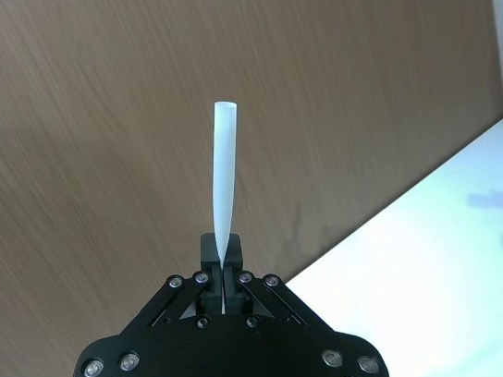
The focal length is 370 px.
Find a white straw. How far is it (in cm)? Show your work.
Position in the image: (224, 129)
Edge pixels: (221, 265), (226, 102)
Apparent span = √((226 − 221)² + (265 − 102)²) = 163 px
Real span ≈ 7.2 cm
Distance = focal length × real span ÷ apparent span = 370 × 7.2 ÷ 163 = 16.3 cm
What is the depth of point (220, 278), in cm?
15.7
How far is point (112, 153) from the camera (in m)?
0.380
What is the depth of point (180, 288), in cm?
15.0
